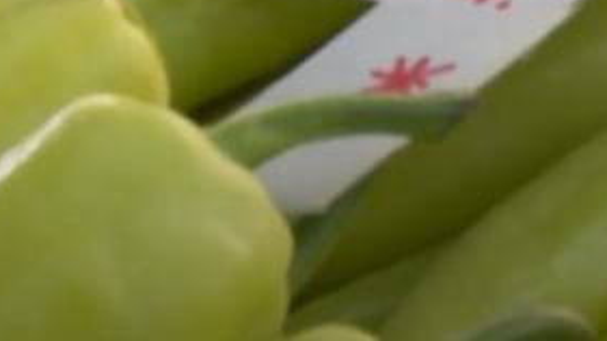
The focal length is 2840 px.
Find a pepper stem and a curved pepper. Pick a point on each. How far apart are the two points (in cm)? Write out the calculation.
Pepper stem: pixel (338, 121), depth ≈ 46.1 cm
Curved pepper: pixel (558, 91), depth ≈ 52.1 cm
Gap across the image ≈ 4.0 cm
Depth gap = 52.1 - 46.1 = 6.0 cm
Total distance = sqrt(gap across the image^2 + depth gap^2) = sqrt(4.0^2 + 6.0^2) = 7.2 cm
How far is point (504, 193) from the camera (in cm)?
52.6
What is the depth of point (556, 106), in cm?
52.2
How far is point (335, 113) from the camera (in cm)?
46.0
